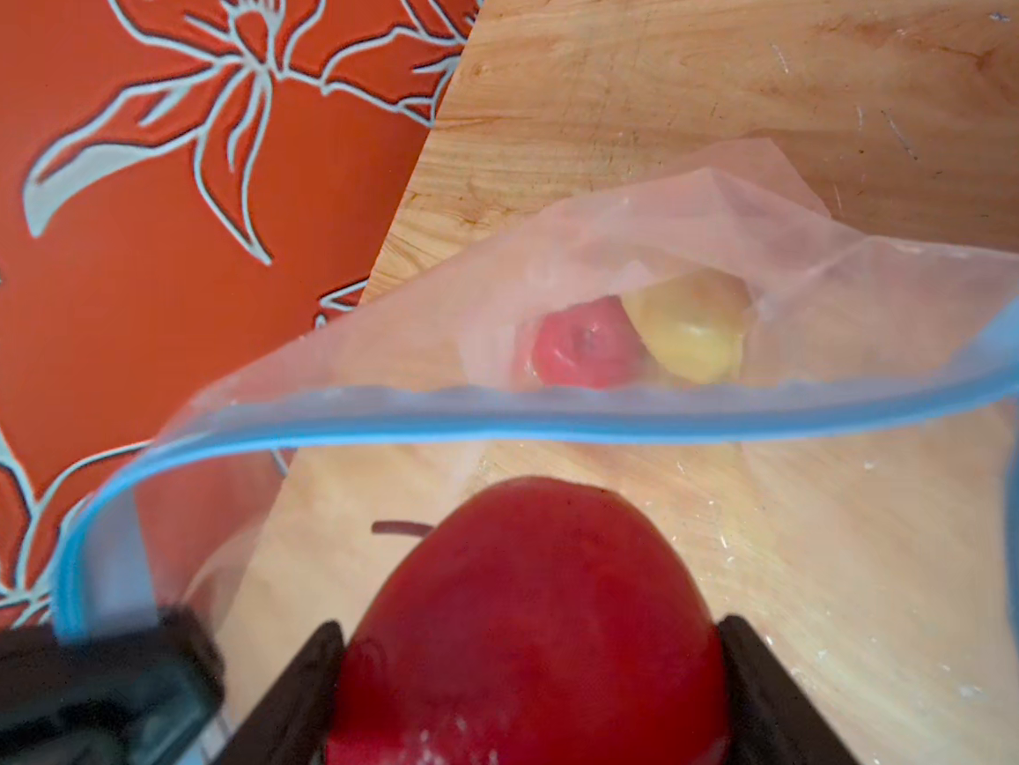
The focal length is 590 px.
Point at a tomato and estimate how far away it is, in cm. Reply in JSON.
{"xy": [531, 693], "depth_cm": 7.4}
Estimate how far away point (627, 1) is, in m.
0.45
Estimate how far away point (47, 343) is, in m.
0.45
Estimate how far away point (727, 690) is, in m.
0.08
